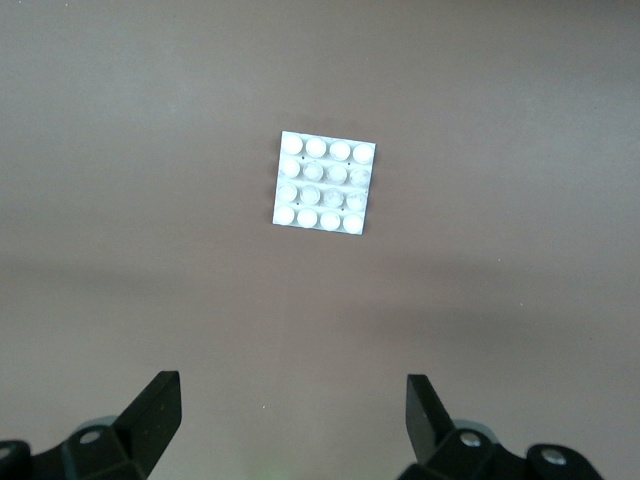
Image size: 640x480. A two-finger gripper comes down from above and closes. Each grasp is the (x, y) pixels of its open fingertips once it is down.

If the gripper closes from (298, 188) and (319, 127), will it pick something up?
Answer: Yes

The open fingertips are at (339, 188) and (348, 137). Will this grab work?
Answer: Yes

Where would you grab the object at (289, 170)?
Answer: [[312, 187], [322, 132]]

